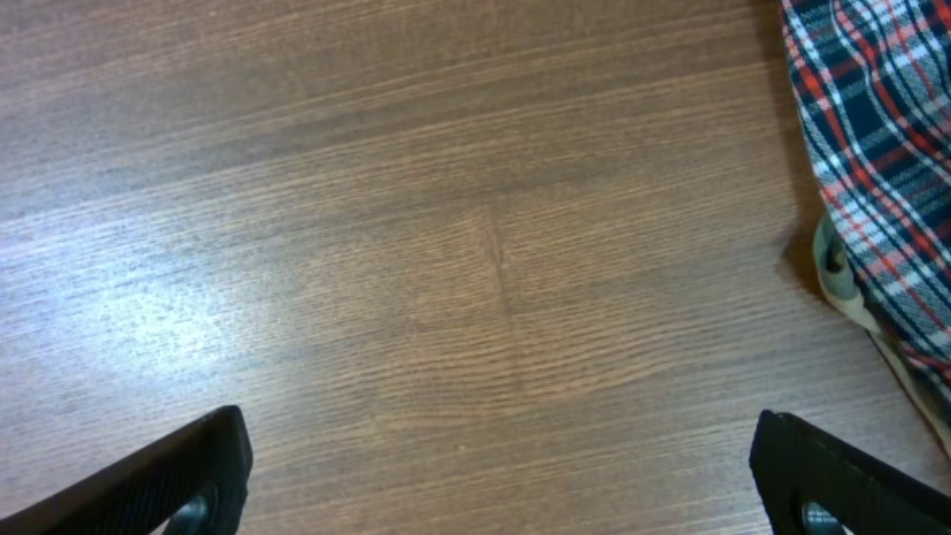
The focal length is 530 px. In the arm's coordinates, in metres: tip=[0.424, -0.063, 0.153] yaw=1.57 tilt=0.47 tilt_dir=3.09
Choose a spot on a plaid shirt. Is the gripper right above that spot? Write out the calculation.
Plaid shirt: at (911, 25)
Where the gripper would land: (505, 326)
Error right in the image ~ 0.191 m
Error up in the image ~ 0.145 m
Image right, in the arm's axes = (cos(yaw), sin(yaw)) = (cos(1.57), sin(1.57)) = (0.001, 1.000)
Image up, in the arm's axes = (-sin(yaw), cos(yaw)) = (-1.000, 0.001)
Move = error right * image right + error up * image up = 0.191 * (0.001, 1.000) + 0.145 * (-1.000, 0.001) = (-0.145, 0.191) m
New position = tip + move = (0.424, -0.063) + (-0.145, 0.191) = (0.279, 0.128) m
Distance to move = sqrt((-0.145)**2 + 0.191**2) = 0.240 m
Lined up (within 0.02 m)? 0.240 >= 0.02, so no
